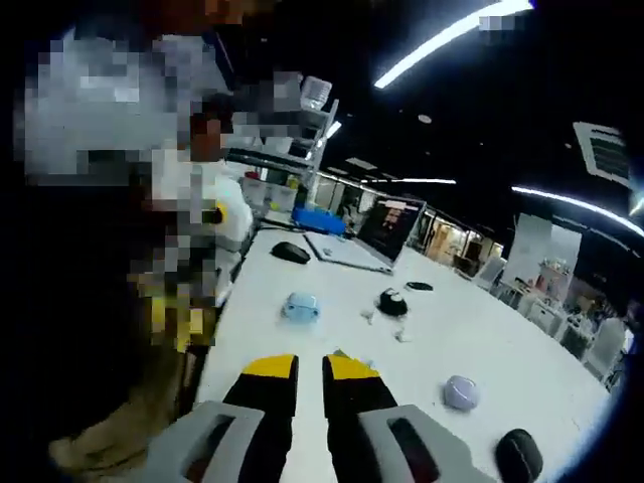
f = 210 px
- Of the blue case near column 299, row 308 and the white counter near column 333, row 302, which lies nearer to the camera?
- the blue case
- Let me know the depth of the spot at pixel column 308, row 337.
- 257 mm
- Which of the spot at pixel column 410, row 230 and the spot at pixel column 381, row 108 is at the front, depth-wise?
- the spot at pixel column 410, row 230
- Assess if the spot at pixel column 311, row 371 is at a larger distance from the camera than the spot at pixel column 357, row 297. Return a boolean.
- false
- In this picture, how far from the camera is the spot at pixel column 243, row 277?
- 365 mm
- Taking 570 mm as the threshold, is the spot at pixel column 236, row 282 beyond it from the camera? Return a boolean.
- false
- How much distance lies between the white counter near column 333, row 302 and the blue case near column 299, row 308, point to point?
- 100 mm
